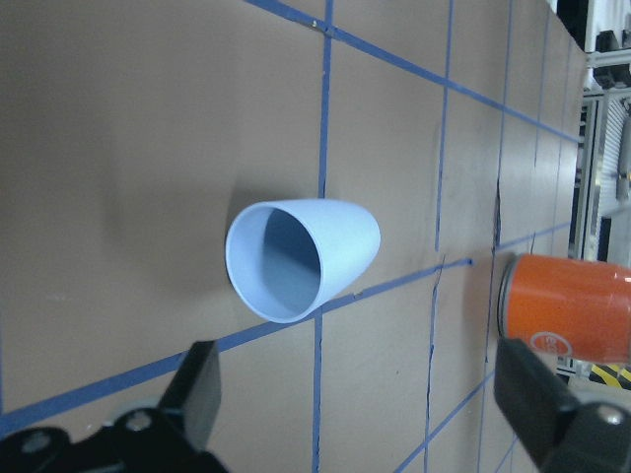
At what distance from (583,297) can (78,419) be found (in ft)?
2.436

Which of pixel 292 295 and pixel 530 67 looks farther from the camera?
pixel 530 67

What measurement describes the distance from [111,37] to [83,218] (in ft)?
0.316

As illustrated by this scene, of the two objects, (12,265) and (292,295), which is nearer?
(12,265)

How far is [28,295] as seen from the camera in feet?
0.726

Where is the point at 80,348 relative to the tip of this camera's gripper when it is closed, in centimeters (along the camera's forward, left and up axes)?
(8.4, 14.0, -2.1)

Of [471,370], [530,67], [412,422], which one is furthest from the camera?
[530,67]

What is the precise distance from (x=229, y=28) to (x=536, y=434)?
0.946 feet

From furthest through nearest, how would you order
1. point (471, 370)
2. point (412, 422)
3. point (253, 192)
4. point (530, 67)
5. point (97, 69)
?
1. point (530, 67)
2. point (471, 370)
3. point (412, 422)
4. point (253, 192)
5. point (97, 69)

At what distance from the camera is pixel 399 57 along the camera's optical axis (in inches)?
18.82

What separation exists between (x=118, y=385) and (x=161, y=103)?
0.538ft

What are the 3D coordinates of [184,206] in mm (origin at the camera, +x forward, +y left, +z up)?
(288, 86, 18)

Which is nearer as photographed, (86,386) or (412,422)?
(86,386)

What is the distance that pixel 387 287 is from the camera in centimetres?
50.4

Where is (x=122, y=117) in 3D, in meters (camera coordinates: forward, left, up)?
(0.251, 0.109, 0.064)

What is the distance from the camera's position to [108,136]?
246 mm

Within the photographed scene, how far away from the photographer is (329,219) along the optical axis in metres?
0.305

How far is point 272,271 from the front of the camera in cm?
34.5

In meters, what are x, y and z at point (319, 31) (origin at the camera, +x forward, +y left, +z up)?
(0.374, 0.003, 0.166)

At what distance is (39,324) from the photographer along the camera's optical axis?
22.6 centimetres

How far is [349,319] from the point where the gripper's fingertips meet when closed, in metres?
0.293

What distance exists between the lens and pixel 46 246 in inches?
8.90

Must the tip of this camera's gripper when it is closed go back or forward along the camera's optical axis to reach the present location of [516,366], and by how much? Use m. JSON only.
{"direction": "back", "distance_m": 0.032}

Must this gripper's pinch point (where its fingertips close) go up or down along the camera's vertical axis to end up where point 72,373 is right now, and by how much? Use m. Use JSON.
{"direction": "down", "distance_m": 0.034}

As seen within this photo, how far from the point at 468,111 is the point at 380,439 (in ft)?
1.451

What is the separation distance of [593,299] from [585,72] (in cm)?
83.3

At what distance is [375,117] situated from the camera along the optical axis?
0.452 meters
